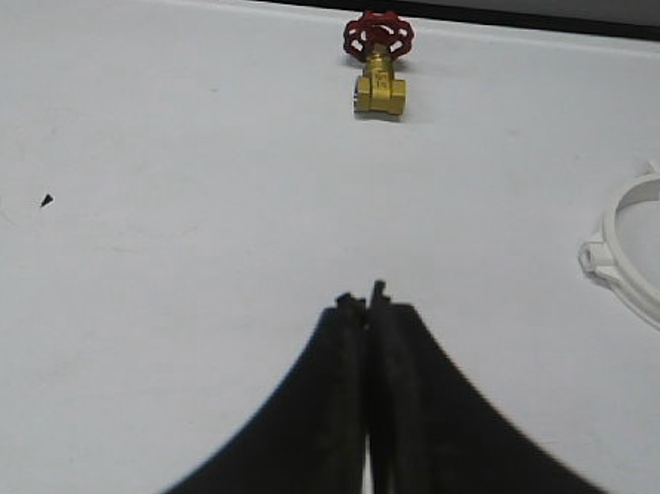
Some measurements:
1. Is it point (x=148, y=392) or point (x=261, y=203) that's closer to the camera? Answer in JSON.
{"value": "point (x=148, y=392)"}
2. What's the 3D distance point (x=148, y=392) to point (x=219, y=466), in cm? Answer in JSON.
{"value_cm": 29.4}
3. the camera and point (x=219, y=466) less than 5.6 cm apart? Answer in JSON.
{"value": false}
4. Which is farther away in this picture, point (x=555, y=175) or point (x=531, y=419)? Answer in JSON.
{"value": "point (x=555, y=175)"}
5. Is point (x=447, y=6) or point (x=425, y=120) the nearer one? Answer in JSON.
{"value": "point (x=425, y=120)"}
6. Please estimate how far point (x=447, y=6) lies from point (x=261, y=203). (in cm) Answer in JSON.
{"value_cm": 26.5}
